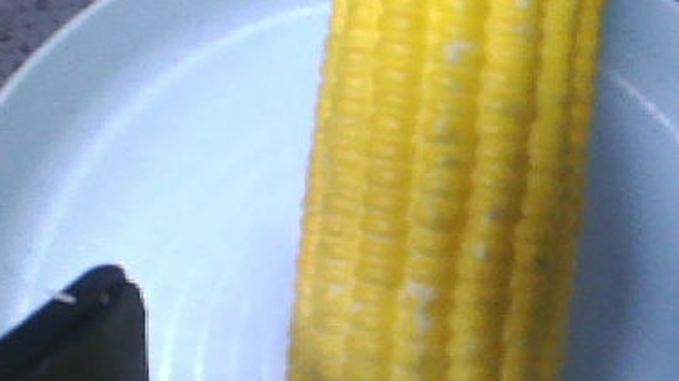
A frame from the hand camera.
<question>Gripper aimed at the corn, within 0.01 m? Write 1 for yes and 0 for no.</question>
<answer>0</answer>
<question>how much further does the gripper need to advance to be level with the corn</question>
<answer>about 0.027 m</answer>
